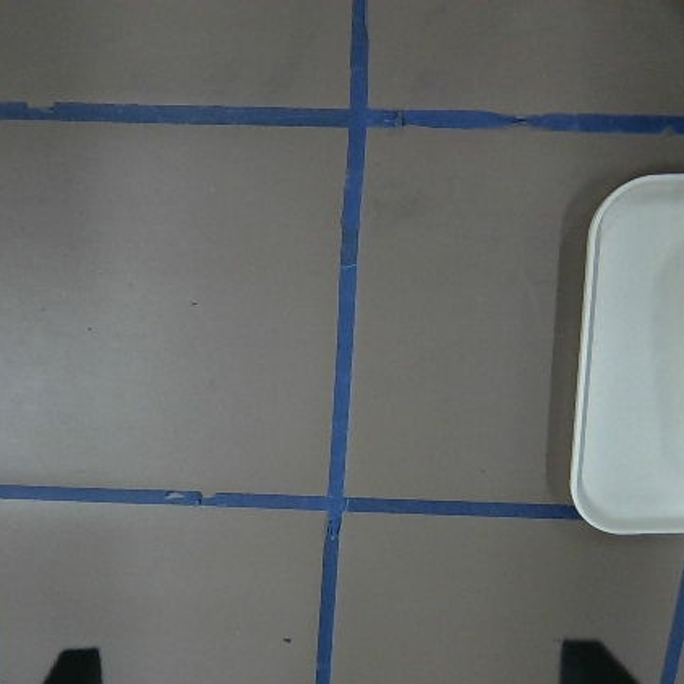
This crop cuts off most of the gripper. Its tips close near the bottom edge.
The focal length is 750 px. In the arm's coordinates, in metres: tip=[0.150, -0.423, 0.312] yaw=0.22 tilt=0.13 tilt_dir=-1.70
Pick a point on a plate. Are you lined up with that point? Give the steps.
Plate: at (654, 469)
Spot straight below the gripper: (313, 376)
Offset right in the image ≈ 0.218 m
Offset up in the image ≈ -0.062 m
Image right, in the arm's axes = (cos(yaw), sin(yaw)) = (cos(0.22), sin(0.22)) = (0.976, 0.218)
Image up, in the arm's axes = (-sin(yaw), cos(yaw)) = (-0.218, 0.976)
Move = offset right * image right + offset up * image up = 0.218 * (0.976, 0.218) + (-0.062) * (-0.218, 0.976) = (0.226, -0.013) m
New position = tip + move = (0.150, -0.423) + (0.226, -0.013) = (0.376, -0.436) m
Distance to move = sqrt(0.226^2 + (-0.013)^2) = 0.226 m
Lined up (within 0.02 m)? 0.226 >= 0.02, so no
